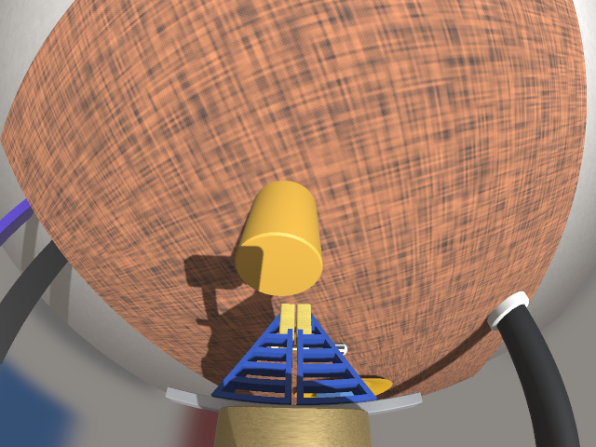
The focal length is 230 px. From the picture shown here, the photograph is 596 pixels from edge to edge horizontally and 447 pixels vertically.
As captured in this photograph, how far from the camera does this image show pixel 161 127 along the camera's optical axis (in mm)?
139

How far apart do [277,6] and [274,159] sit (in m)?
0.105

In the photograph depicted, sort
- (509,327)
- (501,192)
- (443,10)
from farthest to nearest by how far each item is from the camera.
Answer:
(509,327), (501,192), (443,10)

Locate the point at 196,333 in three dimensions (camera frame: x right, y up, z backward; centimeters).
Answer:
(-14.9, -16.3, -29.5)

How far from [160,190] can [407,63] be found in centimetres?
20.6

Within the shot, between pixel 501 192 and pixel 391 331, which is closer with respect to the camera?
pixel 501 192

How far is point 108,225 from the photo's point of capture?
0.189 m

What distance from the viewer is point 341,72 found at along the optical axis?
122mm

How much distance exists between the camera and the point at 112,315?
70.68 inches

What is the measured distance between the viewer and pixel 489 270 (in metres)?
0.222

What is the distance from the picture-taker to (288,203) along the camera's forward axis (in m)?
0.136

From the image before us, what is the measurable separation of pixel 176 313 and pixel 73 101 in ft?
0.902

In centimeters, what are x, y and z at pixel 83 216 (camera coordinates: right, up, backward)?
(-24.0, 0.8, -18.2)

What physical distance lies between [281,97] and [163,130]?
0.089 metres

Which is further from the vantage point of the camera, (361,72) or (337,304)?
(337,304)

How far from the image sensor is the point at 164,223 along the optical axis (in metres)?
0.186

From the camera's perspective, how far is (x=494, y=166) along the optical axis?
14.9cm
